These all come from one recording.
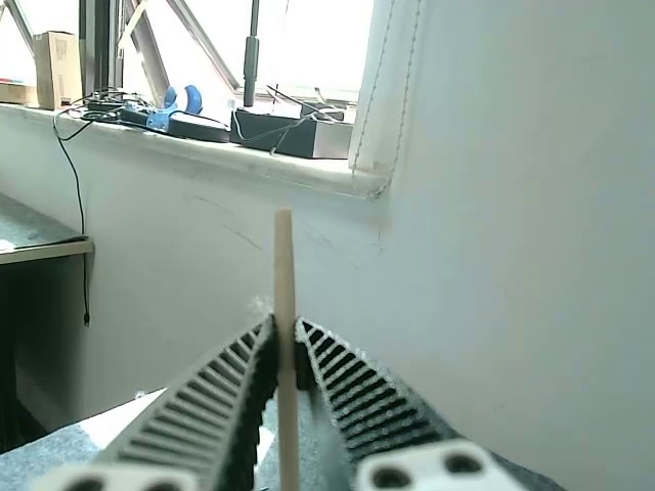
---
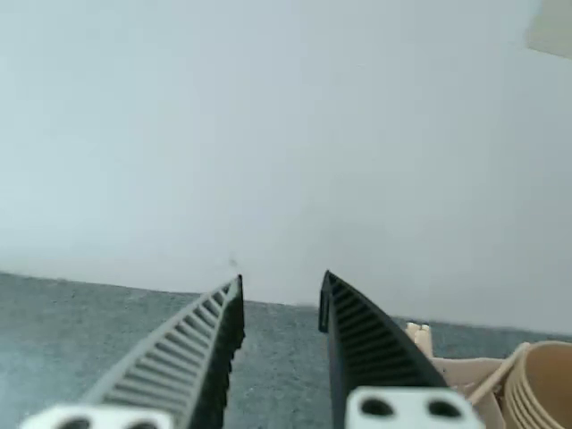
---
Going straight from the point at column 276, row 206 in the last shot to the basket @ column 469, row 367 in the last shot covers 242 millimeters.
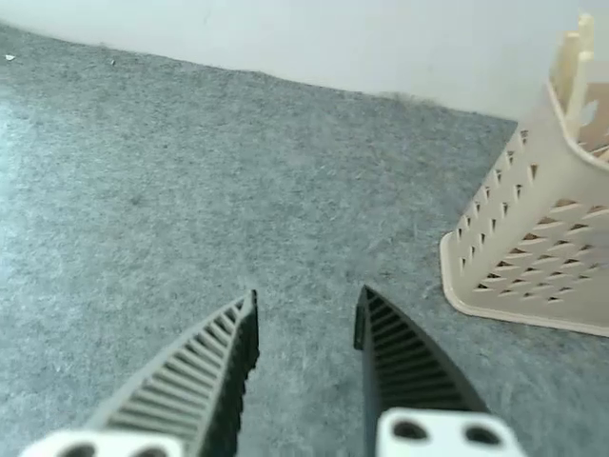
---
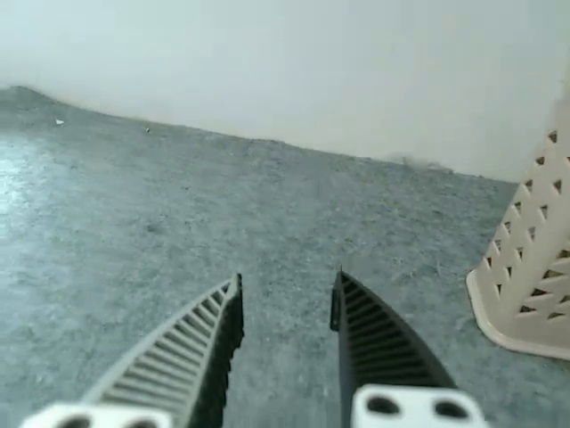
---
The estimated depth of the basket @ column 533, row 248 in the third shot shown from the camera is 261 millimeters.
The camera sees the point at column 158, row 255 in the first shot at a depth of 890 millimeters.
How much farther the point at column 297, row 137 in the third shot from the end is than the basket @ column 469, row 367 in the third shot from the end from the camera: 92 millimeters.
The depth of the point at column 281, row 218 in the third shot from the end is 461 millimeters.
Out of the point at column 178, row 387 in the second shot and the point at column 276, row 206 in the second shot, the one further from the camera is the point at column 276, row 206 in the second shot.
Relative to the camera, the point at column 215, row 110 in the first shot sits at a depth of 985 millimeters.
